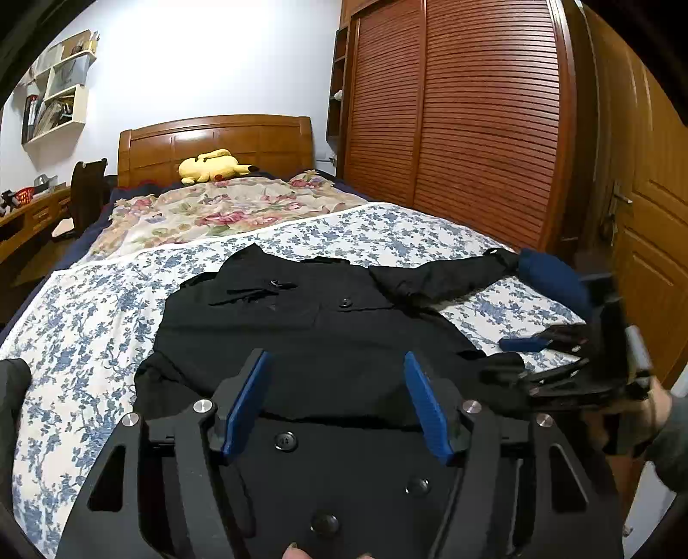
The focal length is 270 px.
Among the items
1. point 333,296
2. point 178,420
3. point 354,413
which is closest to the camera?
point 178,420

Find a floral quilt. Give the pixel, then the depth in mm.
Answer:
[223,207], 1046 mm

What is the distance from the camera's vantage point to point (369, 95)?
1203 mm

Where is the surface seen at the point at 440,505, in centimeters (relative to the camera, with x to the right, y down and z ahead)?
(8.9, 18.5, 15.9)

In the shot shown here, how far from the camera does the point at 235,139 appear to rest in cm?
144.8

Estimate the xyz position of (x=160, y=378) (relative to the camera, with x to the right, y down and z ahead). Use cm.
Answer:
(-21.0, 10.4, 24.9)

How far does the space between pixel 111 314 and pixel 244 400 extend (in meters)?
0.464

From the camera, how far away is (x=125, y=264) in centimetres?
51.6

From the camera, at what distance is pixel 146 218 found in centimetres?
88.9

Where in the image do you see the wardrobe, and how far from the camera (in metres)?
[452,121], 0.825 metres

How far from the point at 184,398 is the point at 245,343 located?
11.0cm

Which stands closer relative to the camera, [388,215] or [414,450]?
[414,450]

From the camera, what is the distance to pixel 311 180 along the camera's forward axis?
5.011 feet

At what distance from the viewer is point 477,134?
749 millimetres

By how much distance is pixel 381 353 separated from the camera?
13.75 inches

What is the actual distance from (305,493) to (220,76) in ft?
6.844

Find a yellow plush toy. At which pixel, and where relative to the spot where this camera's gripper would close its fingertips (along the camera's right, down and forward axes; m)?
(210, 165), offset (-0.748, -0.765, 1.178)

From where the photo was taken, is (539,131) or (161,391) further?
(539,131)

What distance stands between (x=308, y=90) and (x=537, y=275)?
1925mm

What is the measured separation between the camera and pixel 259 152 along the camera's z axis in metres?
1.549
